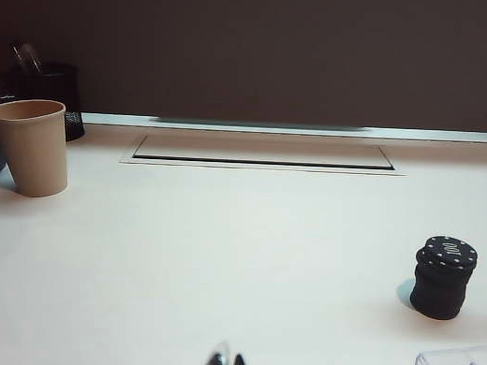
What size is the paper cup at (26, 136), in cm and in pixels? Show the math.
True size: about 10.6 cm
Opposite edges: (25, 100), (28, 196)
Apparent size = sqrt((28 - 25)^2 + (196 - 100)^2) = 96 px
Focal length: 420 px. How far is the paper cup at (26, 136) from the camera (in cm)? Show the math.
Distance from the camera = focal length * true size / apparent size = 420 * 10.6 / 96 = 46.4 cm
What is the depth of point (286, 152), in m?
0.64
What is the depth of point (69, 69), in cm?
62.5
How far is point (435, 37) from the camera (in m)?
0.63
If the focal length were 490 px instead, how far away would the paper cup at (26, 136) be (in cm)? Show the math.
Distance from the camera = focal length * true size / apparent size = 490 * 10.6 / 96 = 54.1 cm
